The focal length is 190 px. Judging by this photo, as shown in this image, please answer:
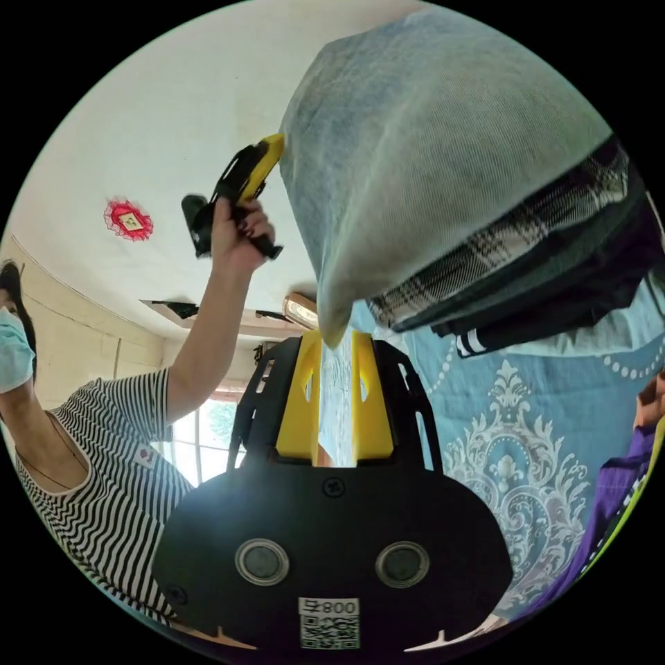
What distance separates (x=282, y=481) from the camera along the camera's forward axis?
4.5 centimetres

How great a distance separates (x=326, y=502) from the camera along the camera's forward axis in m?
0.041

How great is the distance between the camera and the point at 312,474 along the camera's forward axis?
1.85 inches
